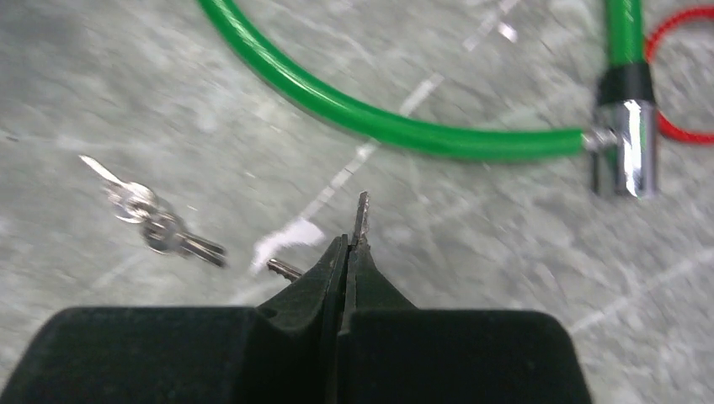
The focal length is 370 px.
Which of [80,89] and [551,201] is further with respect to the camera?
[551,201]

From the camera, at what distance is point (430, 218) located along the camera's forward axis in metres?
0.160

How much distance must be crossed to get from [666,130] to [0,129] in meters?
0.280

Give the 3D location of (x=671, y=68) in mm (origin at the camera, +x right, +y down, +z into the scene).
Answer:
(150, -64, 176)

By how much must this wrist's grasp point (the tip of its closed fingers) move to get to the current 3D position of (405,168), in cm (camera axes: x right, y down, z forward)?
(2.4, -3.2, 0.8)

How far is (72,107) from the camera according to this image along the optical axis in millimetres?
137

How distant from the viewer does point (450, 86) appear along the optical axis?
15.9 centimetres

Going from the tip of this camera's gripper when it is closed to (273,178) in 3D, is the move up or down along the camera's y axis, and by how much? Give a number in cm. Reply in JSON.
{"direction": "up", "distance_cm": 2.8}

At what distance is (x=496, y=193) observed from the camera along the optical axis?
164 millimetres

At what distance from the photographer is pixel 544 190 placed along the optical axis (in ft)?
0.550

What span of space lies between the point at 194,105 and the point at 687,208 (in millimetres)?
234

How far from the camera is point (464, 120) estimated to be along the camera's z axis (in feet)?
0.527

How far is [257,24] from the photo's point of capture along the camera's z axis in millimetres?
146

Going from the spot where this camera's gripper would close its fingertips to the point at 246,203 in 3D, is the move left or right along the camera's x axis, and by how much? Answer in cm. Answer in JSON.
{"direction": "left", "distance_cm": 4.2}

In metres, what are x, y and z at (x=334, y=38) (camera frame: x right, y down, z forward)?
(-0.012, -0.067, 0.151)

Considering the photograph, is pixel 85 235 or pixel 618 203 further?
pixel 618 203

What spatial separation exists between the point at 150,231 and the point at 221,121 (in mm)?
51

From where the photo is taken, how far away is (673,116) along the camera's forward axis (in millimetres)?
177

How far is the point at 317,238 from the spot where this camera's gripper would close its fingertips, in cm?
1.4

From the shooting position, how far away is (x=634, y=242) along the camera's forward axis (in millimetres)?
176

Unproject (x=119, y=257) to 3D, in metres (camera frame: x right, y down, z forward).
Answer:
(-0.095, 0.023, 0.142)

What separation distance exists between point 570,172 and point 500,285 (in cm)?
6.2

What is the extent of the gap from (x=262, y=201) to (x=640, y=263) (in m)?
0.181

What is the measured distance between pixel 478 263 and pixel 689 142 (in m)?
0.121
